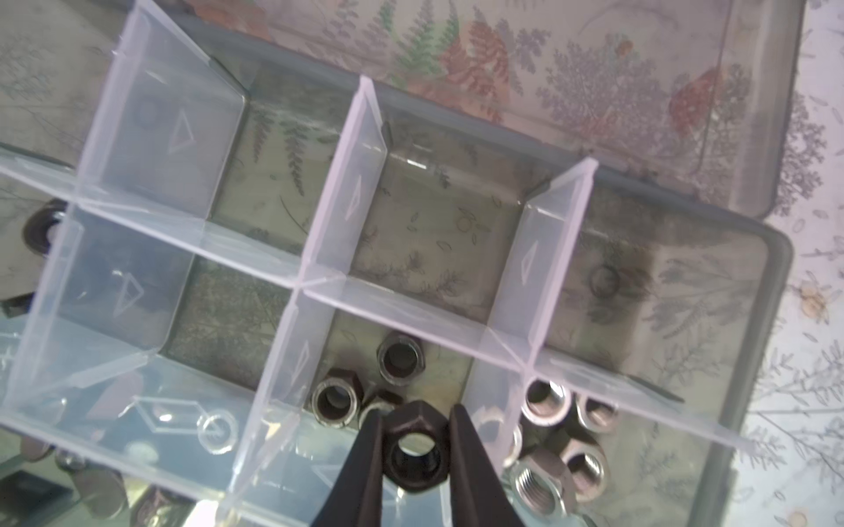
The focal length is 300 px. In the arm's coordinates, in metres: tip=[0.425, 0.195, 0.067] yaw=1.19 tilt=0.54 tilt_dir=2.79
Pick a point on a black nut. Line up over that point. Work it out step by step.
Black nut: pixel (417, 473)
Going straight down, the gripper lands at: (413, 426)
Error right in the picture: about 0.001 m
Error up in the picture: about -0.009 m
Picture right, in the arm's axes = (cos(yaw), sin(yaw)) = (cos(1.19), sin(1.19)) = (0.372, 0.928)
Picture up, in the arm's axes = (-sin(yaw), cos(yaw)) = (-0.928, 0.372)
Move = error right * picture right + error up * picture up = 0.001 * (0.372, 0.928) + (-0.009) * (-0.928, 0.372) = (0.009, -0.002) m
New position = tip + move = (0.425, 0.195) + (0.009, -0.002) = (0.434, 0.193) m
Length of the move = sqrt(0.009^2 + (-0.002)^2) = 0.009 m
Already lined up (within 0.02 m)? 0.009 < 0.02, so yes
